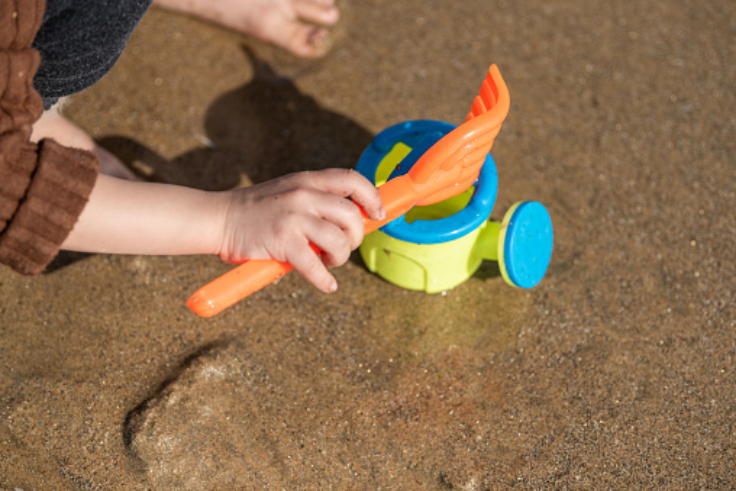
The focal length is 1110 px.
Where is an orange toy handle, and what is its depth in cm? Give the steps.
Location: (274, 268)
Edges: (193, 309), (413, 190)
Span in pixels = √((413 − 193)² + (309 − 190)²) = 250 px
True span ≈ 11.7 cm
Distance = focal length × true span / span in pixels = 1110 × 11.7 / 250 = 51.9 cm
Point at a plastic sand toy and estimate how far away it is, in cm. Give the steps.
Location: (399, 193)
Edges: (199, 315), (509, 103)
Span in pixels = √((509 − 199)² + (315 − 103)²) = 376 px
True span ≈ 18.6 cm
Distance = focal length × true span / span in pixels = 1110 × 18.6 / 376 = 54.9 cm
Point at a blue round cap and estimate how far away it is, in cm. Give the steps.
Location: (526, 244)
Edges: (523, 287), (530, 202)
Span in pixels = √((530 − 523)² + (287 − 202)²) = 85 px
True span ≈ 4.5 cm
Distance = focal length × true span / span in pixels = 1110 × 4.5 / 85 = 58.8 cm
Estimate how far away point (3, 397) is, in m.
0.572
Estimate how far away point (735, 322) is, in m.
0.608
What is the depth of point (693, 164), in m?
0.675
